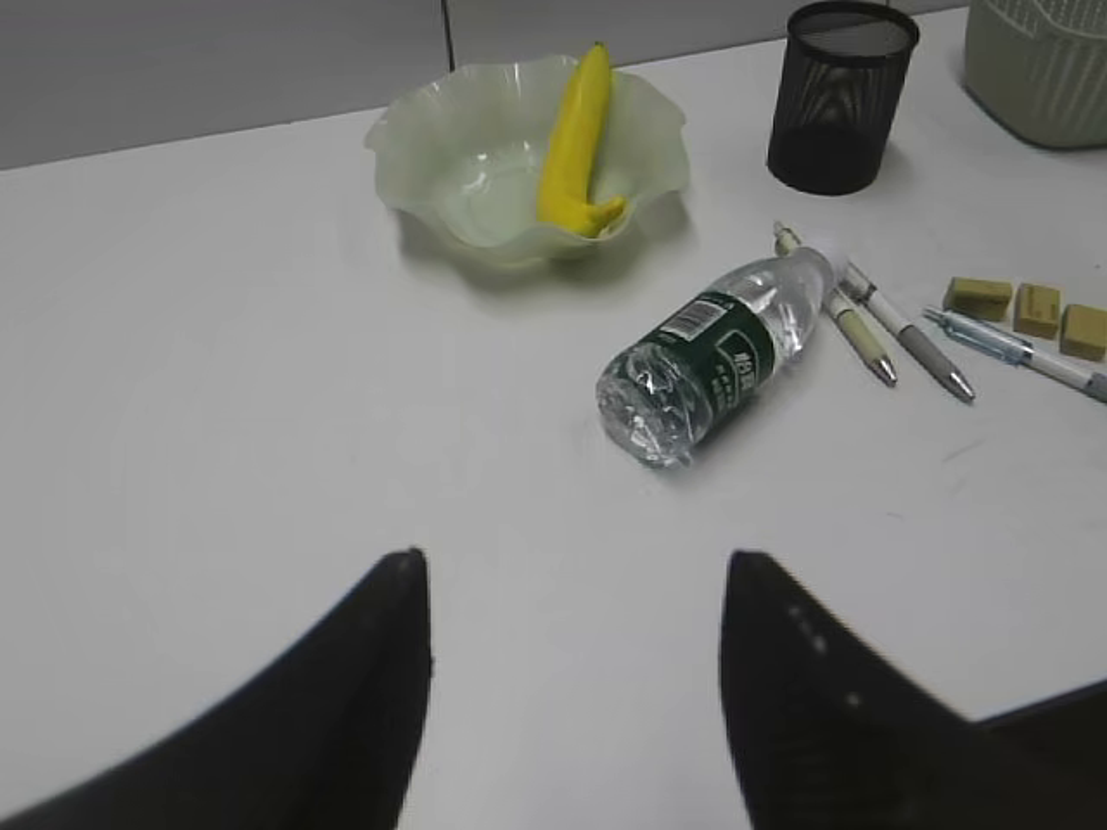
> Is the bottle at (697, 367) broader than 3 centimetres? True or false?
true
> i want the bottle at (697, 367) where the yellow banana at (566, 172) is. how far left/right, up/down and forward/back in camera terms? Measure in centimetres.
6.1 centimetres left / 13.0 centimetres up / 14.3 centimetres forward
